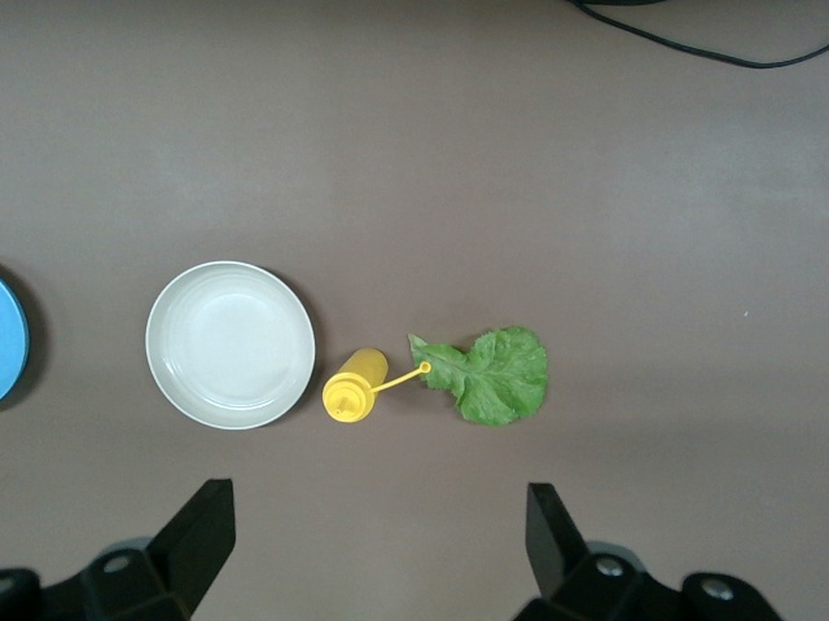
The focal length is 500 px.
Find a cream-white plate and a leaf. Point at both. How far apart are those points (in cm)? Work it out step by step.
Cream-white plate: pixel (228, 329), depth ≈ 59.2 cm
Leaf: pixel (496, 381), depth ≈ 57.7 cm
Offset in the image plane ≈ 32.0 cm
Depth offset = 59.2 − 57.7 = 1.5 cm
Straight-line distance = √(offset in the image plane² + depth offset²) = √(32.0² + 1.5²) = 32.0 cm
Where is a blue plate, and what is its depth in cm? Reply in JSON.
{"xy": [13, 320], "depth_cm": 58.3}
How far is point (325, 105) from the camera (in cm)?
56.3
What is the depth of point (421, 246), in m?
0.58
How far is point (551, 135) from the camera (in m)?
0.56
